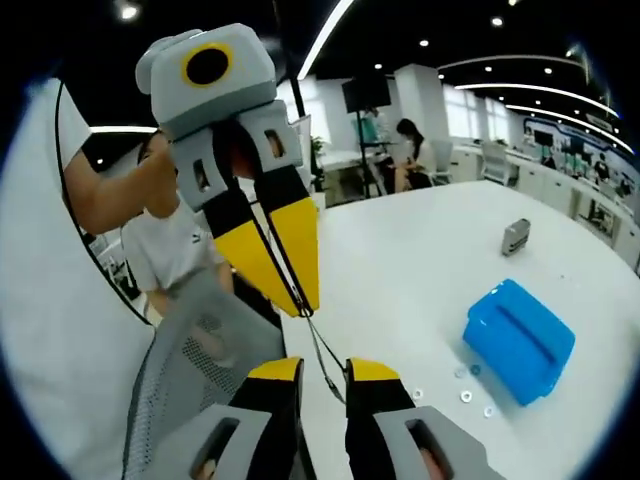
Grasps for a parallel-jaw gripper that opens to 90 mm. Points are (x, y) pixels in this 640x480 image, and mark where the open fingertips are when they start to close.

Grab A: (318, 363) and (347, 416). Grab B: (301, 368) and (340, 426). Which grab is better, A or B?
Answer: A

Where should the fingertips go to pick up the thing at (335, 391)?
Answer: [[320, 393], [343, 382]]

